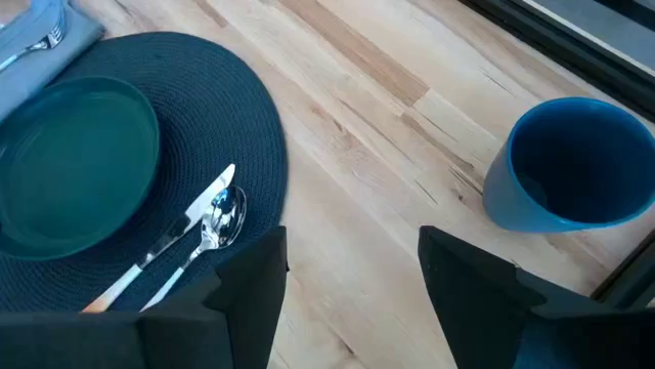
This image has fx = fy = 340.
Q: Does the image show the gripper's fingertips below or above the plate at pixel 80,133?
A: below
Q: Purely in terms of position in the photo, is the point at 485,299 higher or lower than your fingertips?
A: lower
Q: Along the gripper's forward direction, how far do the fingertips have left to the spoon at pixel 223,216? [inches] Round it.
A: 7 inches
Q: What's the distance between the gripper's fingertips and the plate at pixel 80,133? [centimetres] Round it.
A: 41 centimetres
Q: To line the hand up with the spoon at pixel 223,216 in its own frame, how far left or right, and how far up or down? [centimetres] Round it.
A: left 10 centimetres / down 7 centimetres
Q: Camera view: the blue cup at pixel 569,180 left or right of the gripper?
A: right
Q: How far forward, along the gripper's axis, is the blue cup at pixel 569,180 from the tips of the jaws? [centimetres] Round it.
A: 15 centimetres
